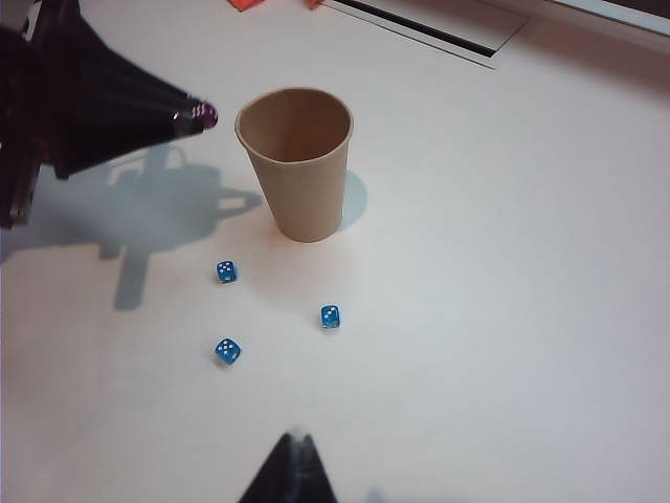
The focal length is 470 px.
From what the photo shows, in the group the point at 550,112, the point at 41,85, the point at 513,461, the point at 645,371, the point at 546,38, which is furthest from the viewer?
the point at 546,38

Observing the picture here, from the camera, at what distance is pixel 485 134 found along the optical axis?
42.5 centimetres

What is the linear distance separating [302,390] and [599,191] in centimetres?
27.9

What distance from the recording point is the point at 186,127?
28.5 centimetres

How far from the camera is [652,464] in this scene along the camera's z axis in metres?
0.27

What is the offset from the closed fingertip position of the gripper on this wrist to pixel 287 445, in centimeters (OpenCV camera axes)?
(-2.3, 7.8, 18.5)

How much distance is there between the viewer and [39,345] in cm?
32.5

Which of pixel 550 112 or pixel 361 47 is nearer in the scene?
pixel 550 112

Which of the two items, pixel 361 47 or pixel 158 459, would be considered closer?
pixel 158 459

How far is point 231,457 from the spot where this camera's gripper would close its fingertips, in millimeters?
207

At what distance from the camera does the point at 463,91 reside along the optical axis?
0.46 meters

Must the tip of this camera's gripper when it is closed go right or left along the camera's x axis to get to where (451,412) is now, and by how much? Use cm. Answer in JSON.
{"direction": "right", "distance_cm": 7.5}

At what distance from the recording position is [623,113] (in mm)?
432

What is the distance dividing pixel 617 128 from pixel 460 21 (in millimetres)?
215

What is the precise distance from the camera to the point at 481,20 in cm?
53.1

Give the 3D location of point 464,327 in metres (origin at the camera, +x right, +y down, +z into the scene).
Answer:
(0.082, 0.052, 0.319)

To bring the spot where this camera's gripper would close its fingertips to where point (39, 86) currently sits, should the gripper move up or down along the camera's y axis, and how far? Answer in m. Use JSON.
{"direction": "up", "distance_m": 0.119}

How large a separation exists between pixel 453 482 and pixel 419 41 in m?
0.43

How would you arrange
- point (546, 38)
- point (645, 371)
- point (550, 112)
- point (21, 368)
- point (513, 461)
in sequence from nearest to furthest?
point (513, 461) → point (645, 371) → point (21, 368) → point (550, 112) → point (546, 38)

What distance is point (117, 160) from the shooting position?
0.43 meters

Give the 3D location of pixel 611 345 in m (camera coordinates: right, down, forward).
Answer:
(0.173, 0.061, 0.306)

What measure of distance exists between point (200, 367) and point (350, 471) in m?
0.12

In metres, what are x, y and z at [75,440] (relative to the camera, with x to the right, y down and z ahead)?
(-0.159, 0.114, 0.287)

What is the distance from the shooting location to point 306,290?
34.1 centimetres

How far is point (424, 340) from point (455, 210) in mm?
116

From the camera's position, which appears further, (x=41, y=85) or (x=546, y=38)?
(x=546, y=38)

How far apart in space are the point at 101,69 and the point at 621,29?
51.4 cm
